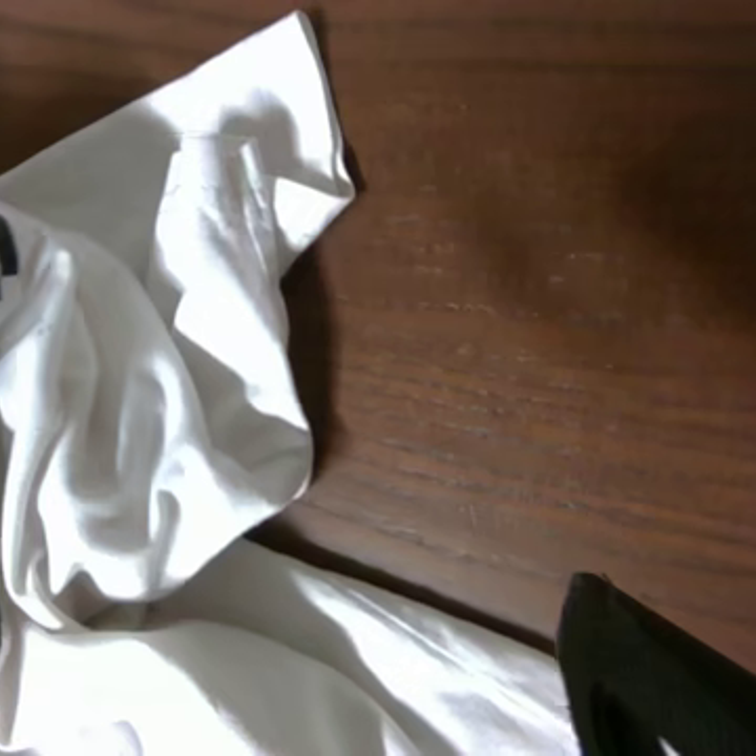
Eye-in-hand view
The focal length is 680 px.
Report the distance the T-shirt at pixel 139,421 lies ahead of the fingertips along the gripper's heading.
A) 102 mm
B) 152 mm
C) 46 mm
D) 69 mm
A
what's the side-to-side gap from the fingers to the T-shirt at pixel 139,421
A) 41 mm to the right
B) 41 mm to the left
B
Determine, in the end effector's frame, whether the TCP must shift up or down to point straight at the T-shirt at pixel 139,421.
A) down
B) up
A
